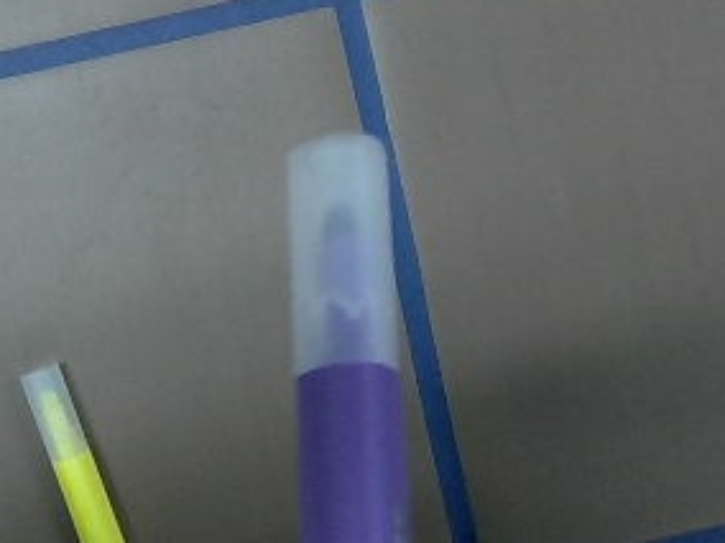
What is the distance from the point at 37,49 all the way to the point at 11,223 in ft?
0.22

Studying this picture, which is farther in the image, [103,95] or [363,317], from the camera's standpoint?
[103,95]

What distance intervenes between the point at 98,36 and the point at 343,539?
1.051 feet

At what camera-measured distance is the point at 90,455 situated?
450 mm

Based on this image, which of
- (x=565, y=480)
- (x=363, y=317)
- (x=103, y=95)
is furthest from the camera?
(x=565, y=480)

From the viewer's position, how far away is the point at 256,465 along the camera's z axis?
1.497 feet

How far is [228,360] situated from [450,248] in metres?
0.10

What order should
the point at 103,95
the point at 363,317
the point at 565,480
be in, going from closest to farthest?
1. the point at 363,317
2. the point at 103,95
3. the point at 565,480

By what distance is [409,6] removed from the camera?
0.44 metres

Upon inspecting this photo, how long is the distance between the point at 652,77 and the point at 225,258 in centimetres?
17.6

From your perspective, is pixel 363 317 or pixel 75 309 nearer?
pixel 363 317

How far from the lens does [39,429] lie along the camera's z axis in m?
0.45

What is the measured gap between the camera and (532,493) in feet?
1.53

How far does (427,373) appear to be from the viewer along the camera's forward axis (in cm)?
45.8

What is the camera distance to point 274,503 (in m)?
0.46

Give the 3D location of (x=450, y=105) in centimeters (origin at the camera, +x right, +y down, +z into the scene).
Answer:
(3.3, -6.3, 44.9)

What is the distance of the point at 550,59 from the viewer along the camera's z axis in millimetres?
450

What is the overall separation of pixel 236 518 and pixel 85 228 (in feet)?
0.42

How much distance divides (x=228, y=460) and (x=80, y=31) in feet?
0.57

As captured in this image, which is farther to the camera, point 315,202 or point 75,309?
point 75,309

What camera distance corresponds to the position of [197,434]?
45.3 centimetres

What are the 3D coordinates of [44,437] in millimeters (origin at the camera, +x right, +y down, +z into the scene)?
(-120, 63, 441)

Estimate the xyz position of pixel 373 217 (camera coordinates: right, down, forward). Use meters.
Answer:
(0.002, -0.008, 0.178)
